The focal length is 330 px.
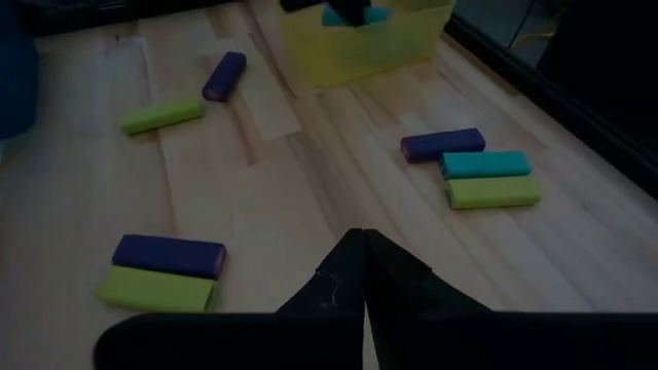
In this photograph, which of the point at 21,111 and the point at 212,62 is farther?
the point at 212,62

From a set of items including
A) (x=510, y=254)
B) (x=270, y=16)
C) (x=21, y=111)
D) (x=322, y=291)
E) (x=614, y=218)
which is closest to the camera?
(x=322, y=291)

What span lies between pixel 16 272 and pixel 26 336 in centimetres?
5.4

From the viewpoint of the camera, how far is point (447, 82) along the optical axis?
390mm

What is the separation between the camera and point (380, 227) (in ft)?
0.885

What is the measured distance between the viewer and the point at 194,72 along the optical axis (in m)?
0.396

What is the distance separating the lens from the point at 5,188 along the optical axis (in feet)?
0.948

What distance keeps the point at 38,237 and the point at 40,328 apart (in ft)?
0.254

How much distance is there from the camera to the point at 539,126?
346 millimetres

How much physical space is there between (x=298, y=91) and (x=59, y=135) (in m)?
0.245

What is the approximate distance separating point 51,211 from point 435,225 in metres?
0.317

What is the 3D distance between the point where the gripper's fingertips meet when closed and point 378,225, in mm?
165

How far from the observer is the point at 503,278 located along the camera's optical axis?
24.5 centimetres

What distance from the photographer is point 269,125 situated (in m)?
0.340

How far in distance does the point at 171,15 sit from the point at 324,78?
0.911ft

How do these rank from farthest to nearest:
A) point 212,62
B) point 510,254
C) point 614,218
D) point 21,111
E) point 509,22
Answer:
point 509,22 → point 212,62 → point 21,111 → point 614,218 → point 510,254

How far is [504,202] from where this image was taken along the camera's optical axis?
0.278 meters

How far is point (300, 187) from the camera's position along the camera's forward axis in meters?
0.293

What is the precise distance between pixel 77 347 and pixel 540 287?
1.040 feet

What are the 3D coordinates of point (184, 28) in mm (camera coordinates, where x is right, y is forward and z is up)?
(-203, 456, 219)

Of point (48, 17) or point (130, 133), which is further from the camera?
point (48, 17)

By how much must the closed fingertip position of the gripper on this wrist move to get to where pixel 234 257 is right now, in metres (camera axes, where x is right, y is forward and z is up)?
(-0.084, 0.143, -0.034)

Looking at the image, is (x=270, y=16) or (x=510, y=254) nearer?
(x=510, y=254)

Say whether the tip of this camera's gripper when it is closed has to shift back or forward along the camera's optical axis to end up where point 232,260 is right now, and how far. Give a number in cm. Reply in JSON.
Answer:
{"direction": "forward", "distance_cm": 14.1}

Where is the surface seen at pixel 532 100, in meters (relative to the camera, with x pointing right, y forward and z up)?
(0.224, 0.371, 0.098)

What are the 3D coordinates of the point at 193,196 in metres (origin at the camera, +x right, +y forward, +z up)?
(-0.118, 0.286, -0.008)

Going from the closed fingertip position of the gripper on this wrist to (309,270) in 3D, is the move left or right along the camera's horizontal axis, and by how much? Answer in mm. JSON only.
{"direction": "left", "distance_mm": 27}
